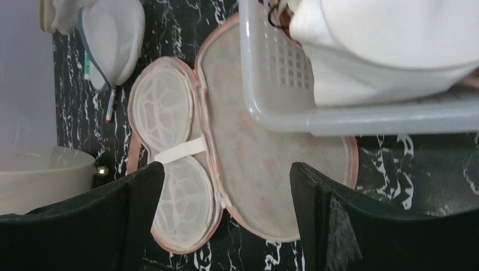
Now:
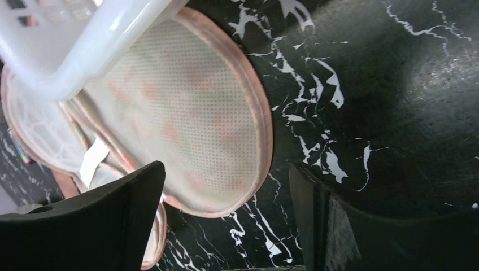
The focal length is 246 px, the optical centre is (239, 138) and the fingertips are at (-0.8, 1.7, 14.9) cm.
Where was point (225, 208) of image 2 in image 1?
[278, 236]
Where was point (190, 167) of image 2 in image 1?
[270, 195]
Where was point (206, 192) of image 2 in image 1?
[272, 218]
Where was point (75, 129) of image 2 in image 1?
[189, 123]
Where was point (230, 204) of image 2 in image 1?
[284, 235]
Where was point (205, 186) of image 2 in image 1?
[274, 213]
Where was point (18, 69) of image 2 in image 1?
[253, 101]
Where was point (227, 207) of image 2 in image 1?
[281, 236]
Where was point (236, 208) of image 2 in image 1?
[286, 241]
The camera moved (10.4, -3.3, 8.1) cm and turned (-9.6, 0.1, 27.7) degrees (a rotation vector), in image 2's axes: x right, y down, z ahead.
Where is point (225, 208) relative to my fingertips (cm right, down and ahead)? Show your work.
In image 1: (278, 236)
Lens distortion: small
Without the rotation = (278, 236) rotated by (9.6, -0.1, -27.7) degrees = (306, 165)
Shift in x = 306 - 225 = 81 px
Pixels from centre = 306 - 239 = 67 px
Depth = (focal length · move right - pixels from centre · move ahead) / shift = (246 · 10.4 - 67 · 8.1) / 81 = (2558.4 - 542.7) / 81 = 2015.7 / 81 = 24.9 cm
Right of the camera = (x - centre x) · depth / focal length = (225 - 239) · 24.9 / 246 = -1.4 cm
Down from the camera = (y - centre y) · depth / focal length = (208 - 138) · 24.9 / 246 = 7.1 cm
Offset = (right, down, depth) - fingertips = (-1.4, 7.1, 24.9) - (-0.8, 1.7, 14.9) = (-0.6, 5.4, 10.0) cm
Between the fingers? no
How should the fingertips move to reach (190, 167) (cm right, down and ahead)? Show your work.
In image 1: (270, 195)
Lens distortion: small
Without the rotation = (270, 195) rotated by (9.6, -0.1, -27.7) degrees = (282, 134)
Shift in x = 282 - 190 = 92 px
Pixels from centre = 282 - 239 = 43 px
Depth = (focal length · move right - pixels from centre · move ahead) / shift = (246 · 10.4 - 43 · 8.1) / 92 = (2558.4 - 348.3) / 92 = 2210.1 / 92 = 24.0 cm
Right of the camera = (x - centre x) · depth / focal length = (190 - 239) · 24.0 / 246 = -4.8 cm
Down from the camera = (y - centre y) · depth / focal length = (167 - 138) · 24.0 / 246 = 2.8 cm
Offset = (right, down, depth) - fingertips = (-4.8, 2.8, 24.0) - (-0.8, 1.7, 14.9) = (-4.0, 1.1, 9.1) cm
Between the fingers? no
